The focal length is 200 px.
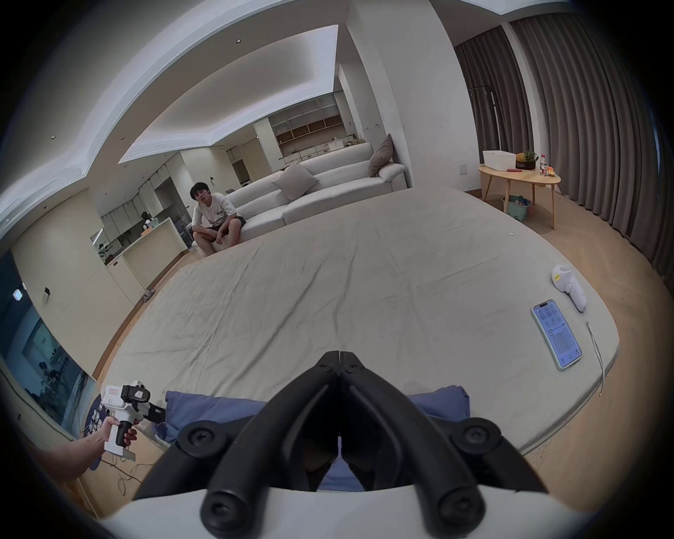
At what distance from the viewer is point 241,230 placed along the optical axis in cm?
213.2

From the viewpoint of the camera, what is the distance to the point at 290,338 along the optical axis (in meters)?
0.44

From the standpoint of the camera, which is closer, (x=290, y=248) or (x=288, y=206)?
(x=290, y=248)

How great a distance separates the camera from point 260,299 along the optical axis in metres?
0.59

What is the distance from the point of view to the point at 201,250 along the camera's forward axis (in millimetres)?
2148

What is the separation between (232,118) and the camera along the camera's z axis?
3.93m

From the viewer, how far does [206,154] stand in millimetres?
4484

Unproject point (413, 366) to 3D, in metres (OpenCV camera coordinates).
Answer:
(0.133, 0.168, 0.304)

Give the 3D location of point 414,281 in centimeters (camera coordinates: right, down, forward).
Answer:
(19.0, 2.9, 46.1)

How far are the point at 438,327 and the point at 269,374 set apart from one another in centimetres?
35.7

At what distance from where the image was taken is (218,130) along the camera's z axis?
4.28m

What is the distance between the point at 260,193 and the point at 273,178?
0.931 ft

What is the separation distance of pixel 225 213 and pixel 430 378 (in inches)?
98.09

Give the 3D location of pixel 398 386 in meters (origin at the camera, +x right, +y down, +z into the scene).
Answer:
(0.103, 0.195, 0.285)

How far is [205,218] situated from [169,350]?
2053mm

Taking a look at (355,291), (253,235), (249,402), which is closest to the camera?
(249,402)

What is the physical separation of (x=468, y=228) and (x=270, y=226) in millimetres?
1954

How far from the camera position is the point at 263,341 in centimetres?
44.9

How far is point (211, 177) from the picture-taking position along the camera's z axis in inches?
185.02

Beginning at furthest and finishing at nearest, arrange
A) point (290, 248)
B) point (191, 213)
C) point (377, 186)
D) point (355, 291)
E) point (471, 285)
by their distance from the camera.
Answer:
point (191, 213) > point (377, 186) > point (290, 248) > point (355, 291) > point (471, 285)

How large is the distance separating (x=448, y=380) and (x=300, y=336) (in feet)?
1.04

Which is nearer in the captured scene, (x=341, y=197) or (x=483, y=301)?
(x=483, y=301)
